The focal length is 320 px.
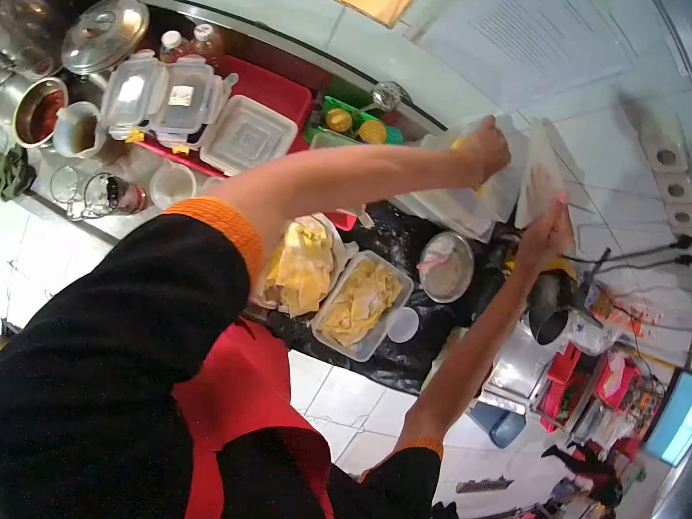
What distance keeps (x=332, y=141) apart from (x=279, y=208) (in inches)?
14.93

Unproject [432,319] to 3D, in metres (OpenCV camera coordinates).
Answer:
(0.246, 0.166, 0.846)

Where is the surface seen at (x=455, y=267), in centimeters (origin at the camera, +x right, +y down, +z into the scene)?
(31.5, 2.5, 85.7)

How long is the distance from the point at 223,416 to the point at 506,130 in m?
0.634

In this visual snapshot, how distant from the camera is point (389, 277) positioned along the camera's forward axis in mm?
796

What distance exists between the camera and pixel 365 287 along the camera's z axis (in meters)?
0.750

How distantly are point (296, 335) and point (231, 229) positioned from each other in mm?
573

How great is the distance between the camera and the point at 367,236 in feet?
2.525

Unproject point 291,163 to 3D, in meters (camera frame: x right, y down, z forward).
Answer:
(-0.047, -0.085, 0.268)

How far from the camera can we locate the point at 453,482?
2.277m

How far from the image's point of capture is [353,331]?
2.491 feet

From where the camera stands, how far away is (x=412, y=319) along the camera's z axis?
775mm

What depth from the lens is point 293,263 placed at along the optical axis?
2.198 feet

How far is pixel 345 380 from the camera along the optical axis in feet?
5.874

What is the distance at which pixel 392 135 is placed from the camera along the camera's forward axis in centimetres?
61.9
